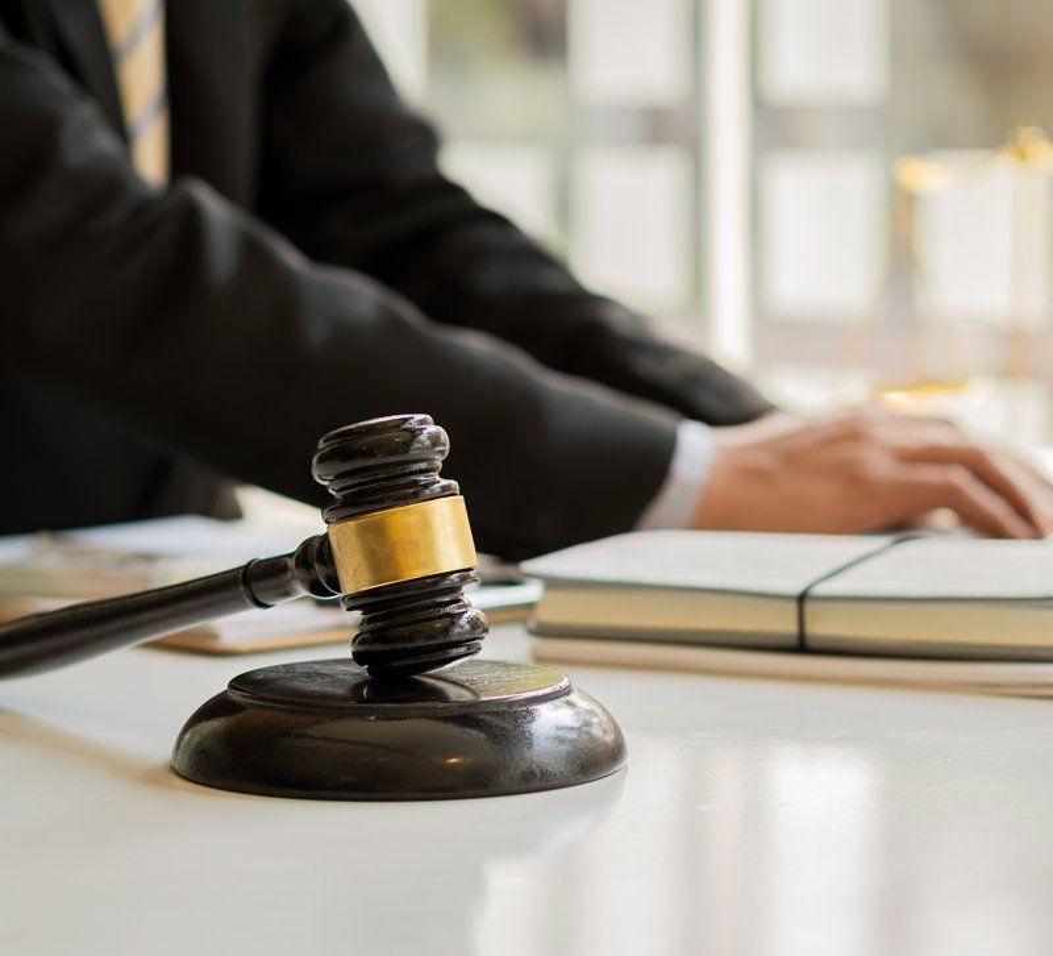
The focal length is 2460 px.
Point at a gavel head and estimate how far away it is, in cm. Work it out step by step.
Pixel: (399, 544)
Edges: (373, 420), (425, 670)
Apparent span = √((425 - 373)² + (670 - 420)²) = 255 px
Actual span ≈ 6.4 cm
Distance = focal length × actual span / apparent span = 2460 × 6.4 / 255 = 61.7 cm
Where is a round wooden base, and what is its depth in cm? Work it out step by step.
Pixel: (398, 734)
Edges: (177, 742), (619, 730)
Apparent span = √((619 - 177)² + (742 - 730)²) = 442 px
Actual span ≈ 10.9 cm
Distance = focal length × actual span / apparent span = 2460 × 10.9 / 442 = 60.7 cm
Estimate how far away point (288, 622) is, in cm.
80.3
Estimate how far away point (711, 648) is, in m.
0.764
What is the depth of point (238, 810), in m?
0.595
